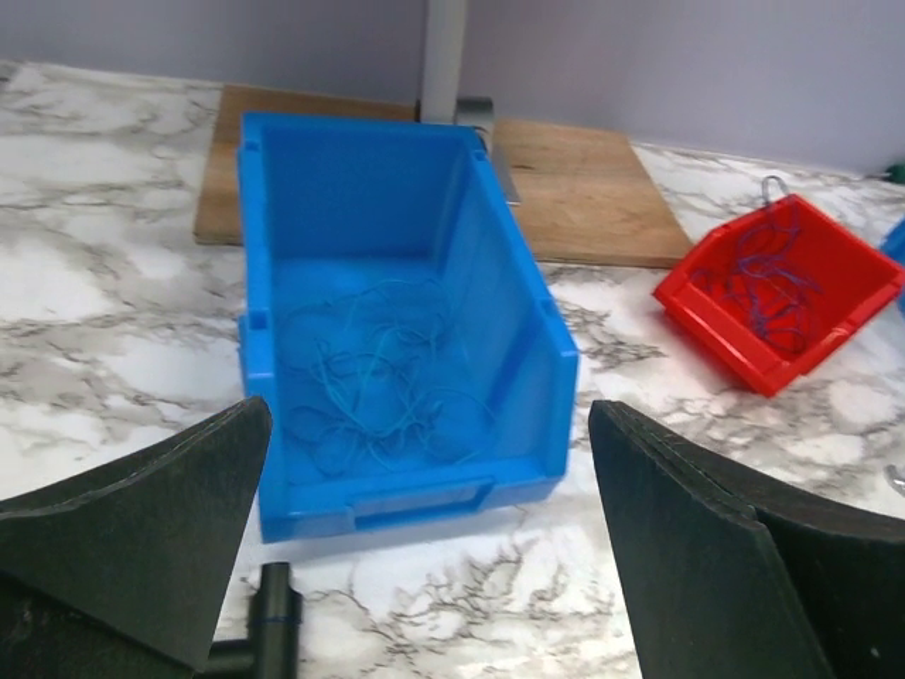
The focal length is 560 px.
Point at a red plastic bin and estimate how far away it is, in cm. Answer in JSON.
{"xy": [856, 279], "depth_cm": 47.3}
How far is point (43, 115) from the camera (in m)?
0.468
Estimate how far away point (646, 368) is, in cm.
42.7
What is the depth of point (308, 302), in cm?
39.2
